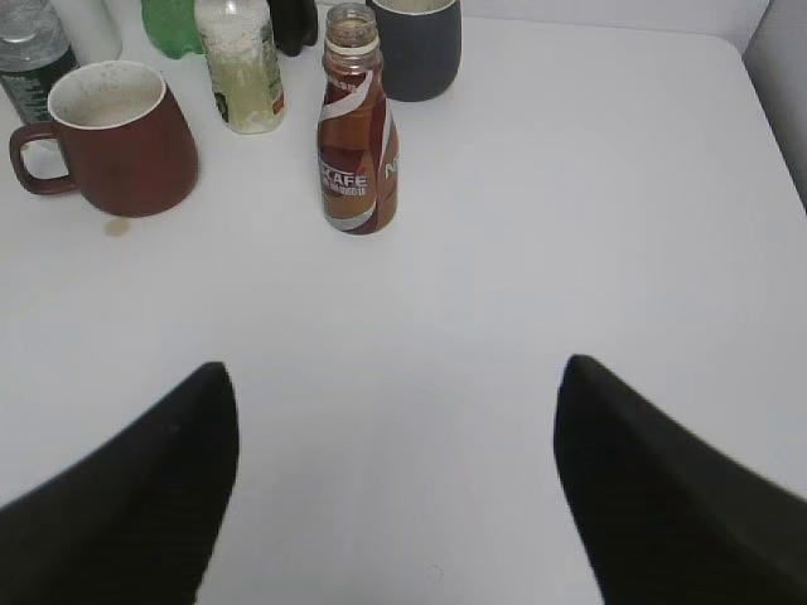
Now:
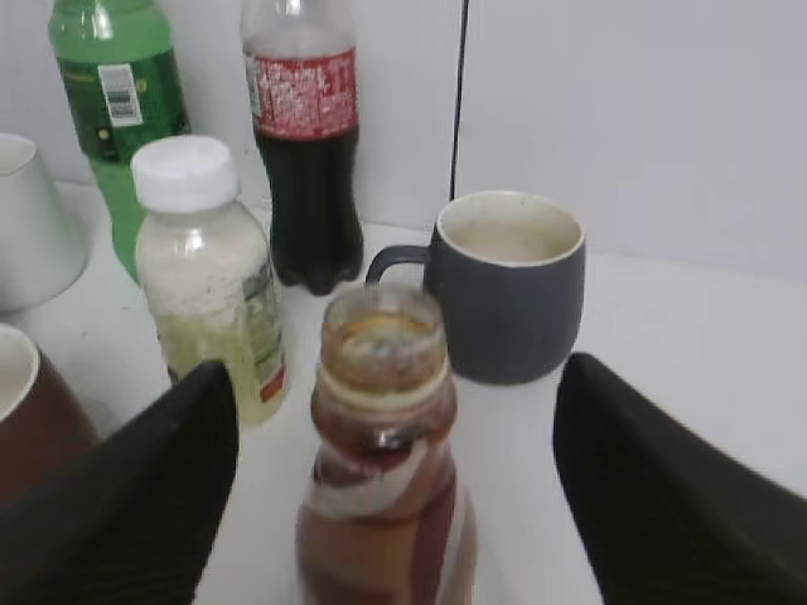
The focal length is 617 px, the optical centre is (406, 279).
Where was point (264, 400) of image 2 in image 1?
[274, 112]
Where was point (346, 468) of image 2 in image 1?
[340, 88]
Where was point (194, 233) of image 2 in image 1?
[229, 1]
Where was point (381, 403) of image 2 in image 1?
[353, 52]
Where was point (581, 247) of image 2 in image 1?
[456, 3]
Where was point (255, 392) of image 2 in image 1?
[270, 105]
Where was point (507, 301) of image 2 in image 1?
[414, 41]
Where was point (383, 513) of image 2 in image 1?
[356, 108]
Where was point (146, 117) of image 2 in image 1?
out of view
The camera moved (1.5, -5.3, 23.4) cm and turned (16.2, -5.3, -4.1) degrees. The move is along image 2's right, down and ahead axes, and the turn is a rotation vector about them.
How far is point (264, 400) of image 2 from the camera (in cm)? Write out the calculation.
Match in image 1: (274, 112)
Lens distortion: small
Corrected for the turn = (274, 112) rotated by (-16.2, 5.3, 4.1) degrees = (342, 285)
Shift in y = 285 - 400 = -115 px
Pixels from centre = 285 - 279 = 6 px
Depth = (focal length · move down - pixels from centre · move ahead) / shift = (617 · (-5.3) - 6 · 23.4) / (-115) = (-3270.1 - 140.4) / (-115) = -3410.5 / (-115) = 29.7 cm
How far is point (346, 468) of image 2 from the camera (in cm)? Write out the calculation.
Match in image 1: (340, 88)
Lens distortion: small
Corrected for the turn = (340, 88) rotated by (-16.2, 5.3, 4.1) degrees = (406, 267)
Shift in y = 267 - 468 = -201 px
Pixels from centre = 267 - 279 = -12 px
Depth = (focal length · move down - pixels from centre · move ahead) / shift = (617 · (-5.3) - (-12) · 23.4) / (-201) = (-3270.1 - (-280.8)) / (-201) = -2989.3 / (-201) = 14.9 cm
